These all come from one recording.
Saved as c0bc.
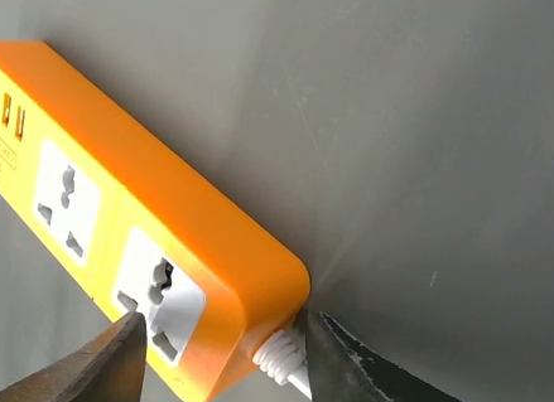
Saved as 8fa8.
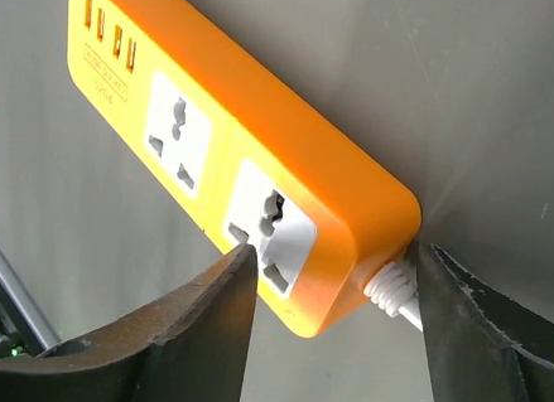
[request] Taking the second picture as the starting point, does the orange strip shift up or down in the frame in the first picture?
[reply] Down.
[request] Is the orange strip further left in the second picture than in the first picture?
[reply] No.
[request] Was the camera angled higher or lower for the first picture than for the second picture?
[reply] Higher.
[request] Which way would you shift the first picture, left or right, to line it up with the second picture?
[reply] Right.
